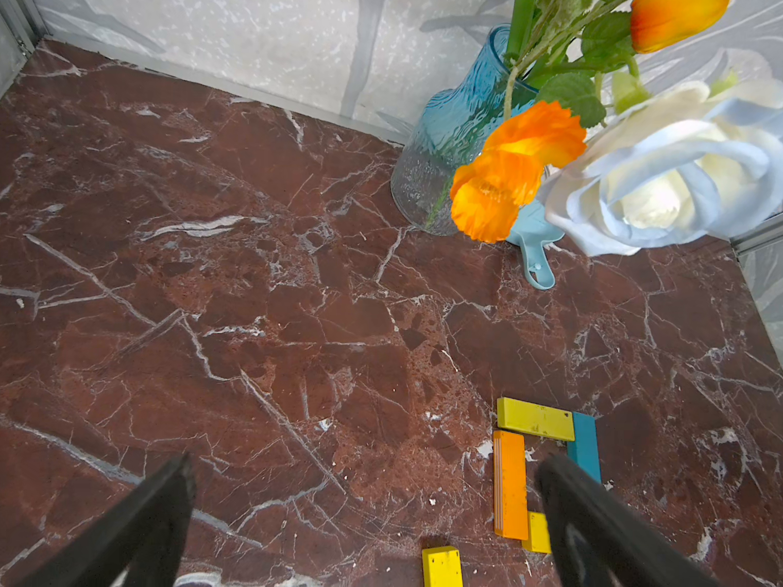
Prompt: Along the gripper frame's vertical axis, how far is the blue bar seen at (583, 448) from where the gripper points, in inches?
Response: down: 9.6 in

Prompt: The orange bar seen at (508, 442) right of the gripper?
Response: yes

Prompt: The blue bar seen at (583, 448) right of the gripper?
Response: yes

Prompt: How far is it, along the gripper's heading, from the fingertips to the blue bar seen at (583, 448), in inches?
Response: 7.8 in

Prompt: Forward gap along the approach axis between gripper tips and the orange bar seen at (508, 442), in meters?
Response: 0.186 m

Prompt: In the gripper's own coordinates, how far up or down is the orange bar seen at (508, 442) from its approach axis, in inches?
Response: down: 8.6 in

